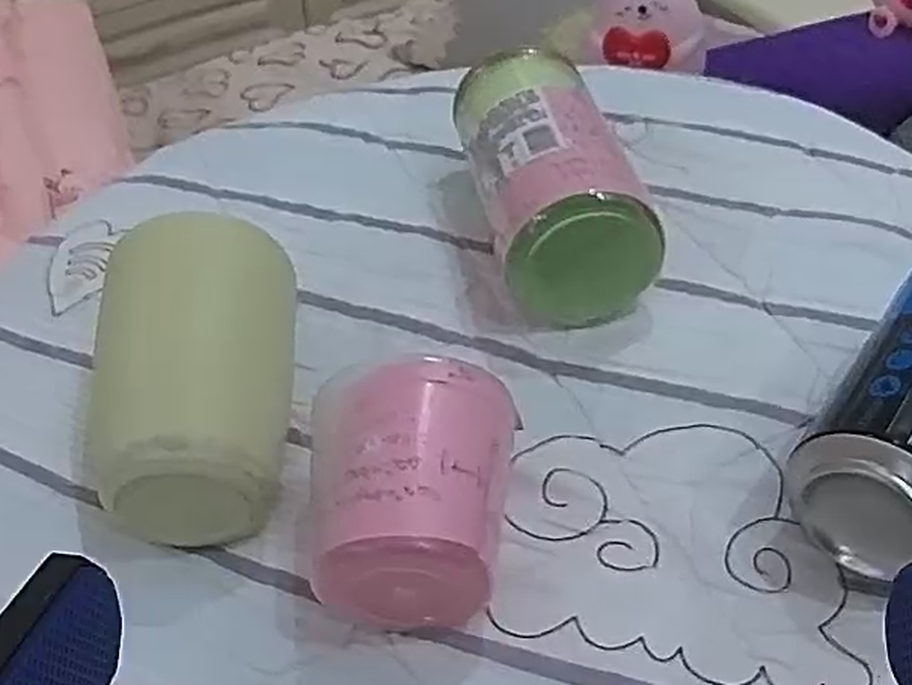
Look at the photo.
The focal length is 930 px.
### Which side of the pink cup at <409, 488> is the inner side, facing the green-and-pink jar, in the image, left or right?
Right

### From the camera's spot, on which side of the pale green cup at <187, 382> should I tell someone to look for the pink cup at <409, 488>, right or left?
Right

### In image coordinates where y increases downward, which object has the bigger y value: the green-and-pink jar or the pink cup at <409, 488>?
The pink cup

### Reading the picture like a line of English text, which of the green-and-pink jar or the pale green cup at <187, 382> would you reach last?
The green-and-pink jar

